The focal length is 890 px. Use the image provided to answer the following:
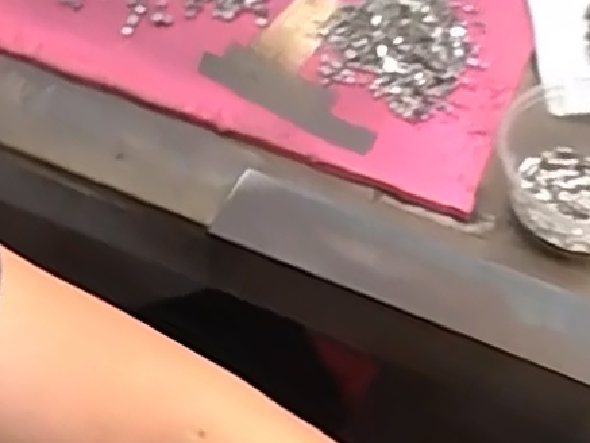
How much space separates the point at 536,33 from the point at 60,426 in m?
0.42

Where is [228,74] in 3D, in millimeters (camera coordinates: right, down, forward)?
(-40, -89, 545)

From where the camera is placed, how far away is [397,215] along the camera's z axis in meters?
0.51

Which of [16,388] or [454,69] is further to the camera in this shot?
[454,69]

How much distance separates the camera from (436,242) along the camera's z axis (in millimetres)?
495

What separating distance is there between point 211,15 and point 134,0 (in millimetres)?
52

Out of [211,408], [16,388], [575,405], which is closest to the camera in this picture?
[16,388]

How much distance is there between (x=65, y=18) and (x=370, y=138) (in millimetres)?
214

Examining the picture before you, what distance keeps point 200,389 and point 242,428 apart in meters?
0.02

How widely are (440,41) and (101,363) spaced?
1.098 feet

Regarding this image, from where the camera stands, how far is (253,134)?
53.1 centimetres

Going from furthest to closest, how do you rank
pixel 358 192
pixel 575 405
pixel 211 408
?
pixel 358 192 → pixel 575 405 → pixel 211 408

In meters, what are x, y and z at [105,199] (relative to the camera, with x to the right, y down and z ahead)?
(-0.110, -0.013, 0.522)

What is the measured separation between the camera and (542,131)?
53.1cm

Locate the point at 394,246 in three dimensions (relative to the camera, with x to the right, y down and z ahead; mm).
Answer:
(55, 14, 489)

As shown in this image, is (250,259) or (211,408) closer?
(211,408)

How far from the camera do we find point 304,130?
52.5cm

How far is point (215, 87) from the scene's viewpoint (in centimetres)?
54.3

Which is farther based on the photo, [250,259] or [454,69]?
[454,69]

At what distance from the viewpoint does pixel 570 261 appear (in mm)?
487

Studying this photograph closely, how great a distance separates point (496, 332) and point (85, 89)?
28.6 cm

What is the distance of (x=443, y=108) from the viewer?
1.755ft

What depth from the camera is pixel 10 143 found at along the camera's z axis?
0.53 m
